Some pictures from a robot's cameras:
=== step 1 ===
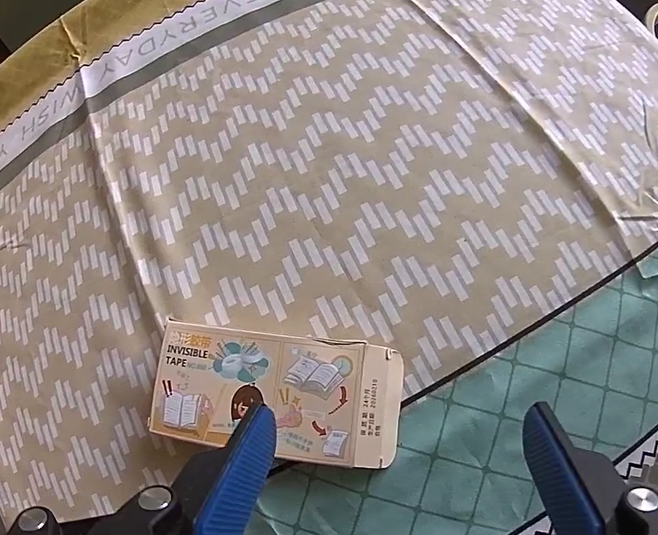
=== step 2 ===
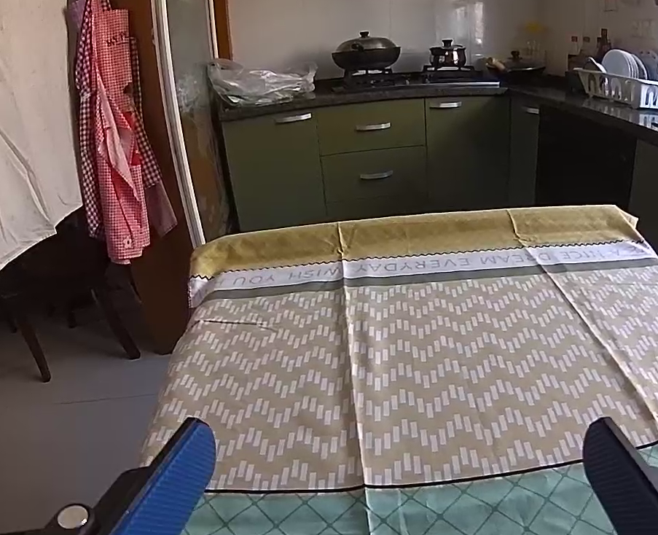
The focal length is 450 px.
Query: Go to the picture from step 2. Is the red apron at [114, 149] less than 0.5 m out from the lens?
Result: no
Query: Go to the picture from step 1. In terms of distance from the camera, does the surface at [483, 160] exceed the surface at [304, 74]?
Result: no
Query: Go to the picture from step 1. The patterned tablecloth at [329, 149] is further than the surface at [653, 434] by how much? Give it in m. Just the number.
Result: 0.075
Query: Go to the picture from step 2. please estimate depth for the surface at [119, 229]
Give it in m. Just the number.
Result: 1.265
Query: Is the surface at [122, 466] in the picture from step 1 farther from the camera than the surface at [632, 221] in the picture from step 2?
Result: no
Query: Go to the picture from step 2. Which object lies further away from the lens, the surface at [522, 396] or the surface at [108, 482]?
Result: surface at [108, 482]
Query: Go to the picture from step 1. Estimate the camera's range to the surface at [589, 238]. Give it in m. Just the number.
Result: 0.212
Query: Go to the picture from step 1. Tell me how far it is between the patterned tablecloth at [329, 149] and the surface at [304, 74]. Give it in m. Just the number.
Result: 0.064
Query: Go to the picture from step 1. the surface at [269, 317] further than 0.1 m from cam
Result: yes
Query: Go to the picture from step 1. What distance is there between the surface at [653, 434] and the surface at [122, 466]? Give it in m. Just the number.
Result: 0.281
